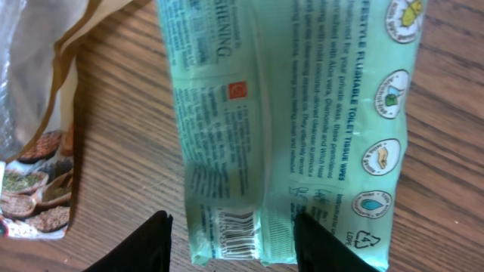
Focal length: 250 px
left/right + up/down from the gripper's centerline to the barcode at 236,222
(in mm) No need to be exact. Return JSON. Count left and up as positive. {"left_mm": 1, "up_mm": 5}
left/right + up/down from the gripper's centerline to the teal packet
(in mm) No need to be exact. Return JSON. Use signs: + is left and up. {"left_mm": -15, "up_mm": 60}
